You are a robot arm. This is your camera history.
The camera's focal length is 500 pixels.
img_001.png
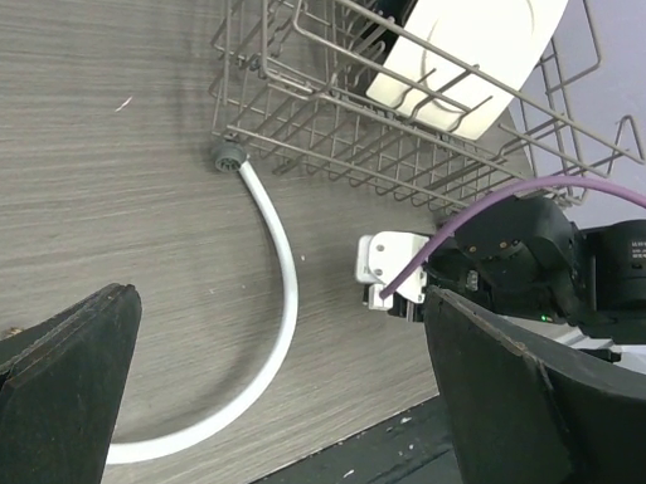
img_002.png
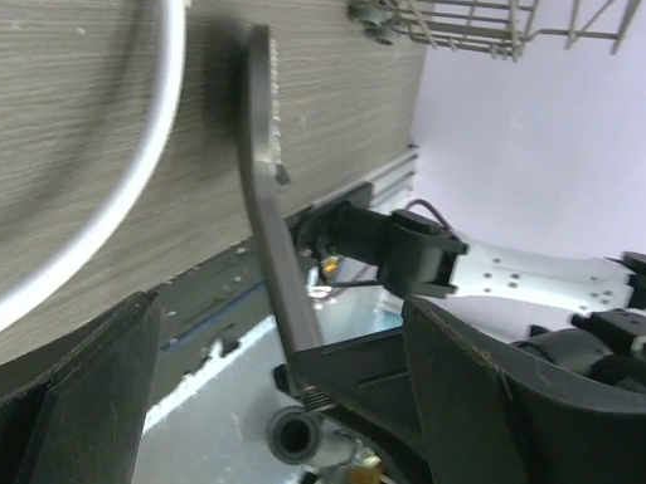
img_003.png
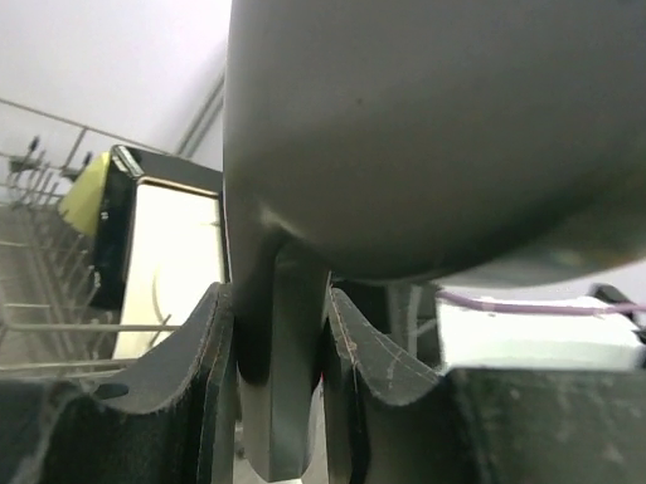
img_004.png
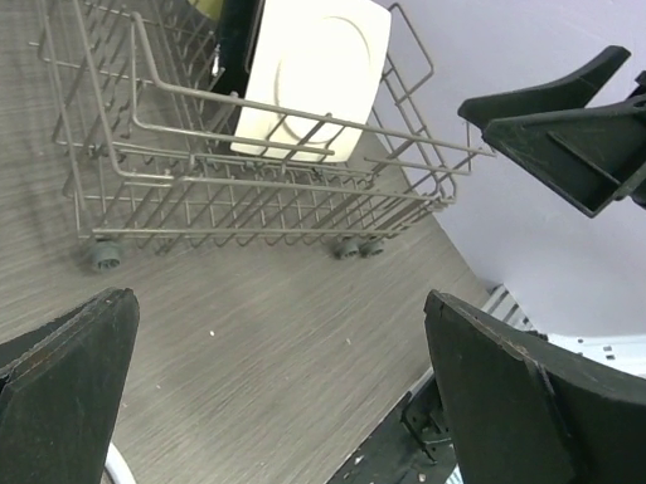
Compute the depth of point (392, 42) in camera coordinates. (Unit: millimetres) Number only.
871

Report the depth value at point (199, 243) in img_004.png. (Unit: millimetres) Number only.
537

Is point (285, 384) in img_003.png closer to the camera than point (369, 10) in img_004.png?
yep

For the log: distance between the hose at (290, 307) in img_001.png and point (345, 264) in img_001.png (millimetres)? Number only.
120

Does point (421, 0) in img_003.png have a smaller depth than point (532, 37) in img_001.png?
yep

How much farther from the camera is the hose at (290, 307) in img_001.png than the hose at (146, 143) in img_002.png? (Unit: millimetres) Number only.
216

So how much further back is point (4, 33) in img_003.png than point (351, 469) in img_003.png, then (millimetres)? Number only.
499

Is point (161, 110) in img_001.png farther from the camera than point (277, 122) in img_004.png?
nope

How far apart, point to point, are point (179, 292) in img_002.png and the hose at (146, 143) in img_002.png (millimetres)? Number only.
155

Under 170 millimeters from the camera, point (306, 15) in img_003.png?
yep

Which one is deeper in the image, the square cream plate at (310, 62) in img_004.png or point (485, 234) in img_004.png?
point (485, 234) in img_004.png

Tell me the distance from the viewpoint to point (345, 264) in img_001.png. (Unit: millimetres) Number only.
566

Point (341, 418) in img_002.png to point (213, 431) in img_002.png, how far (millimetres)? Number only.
250

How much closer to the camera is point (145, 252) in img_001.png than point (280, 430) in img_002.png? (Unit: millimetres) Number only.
164

